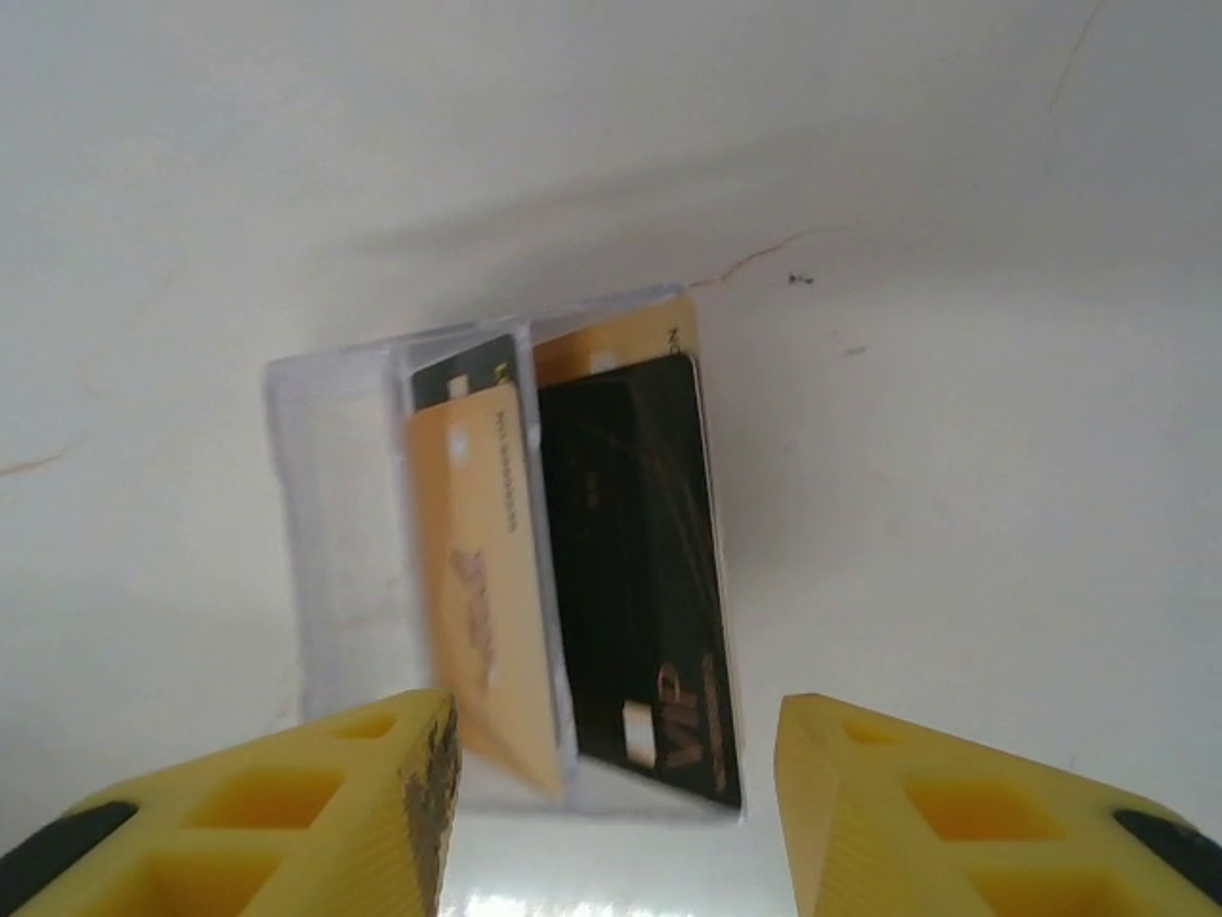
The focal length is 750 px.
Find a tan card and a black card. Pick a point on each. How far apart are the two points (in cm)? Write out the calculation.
Tan card: pixel (482, 575), depth: about 16.5 cm
Black card: pixel (640, 556), depth: about 14.7 cm
Offset across the image: about 3.5 cm
Depth offset = 16.5 - 14.7 = 1.8 cm
Total distance = sqrt(offset across the image^2 + depth offset^2) = sqrt(3.5^2 + 1.8^2) = 3.9 cm
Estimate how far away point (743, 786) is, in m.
0.138
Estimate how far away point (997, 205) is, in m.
0.190
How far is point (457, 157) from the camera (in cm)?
21.2
